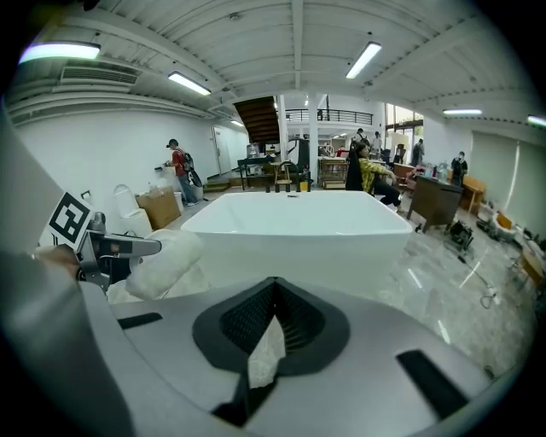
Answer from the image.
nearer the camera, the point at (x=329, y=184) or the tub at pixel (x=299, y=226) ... The tub at pixel (x=299, y=226).
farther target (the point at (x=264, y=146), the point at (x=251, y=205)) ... The point at (x=264, y=146).
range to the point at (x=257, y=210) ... 1.25 m.
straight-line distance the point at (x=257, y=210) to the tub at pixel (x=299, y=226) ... 0.44 m.
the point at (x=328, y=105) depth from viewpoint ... 5.68 m.
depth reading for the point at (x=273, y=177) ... 3.51 m.
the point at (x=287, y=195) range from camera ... 1.16 m.
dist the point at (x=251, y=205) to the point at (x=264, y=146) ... 3.79 m.
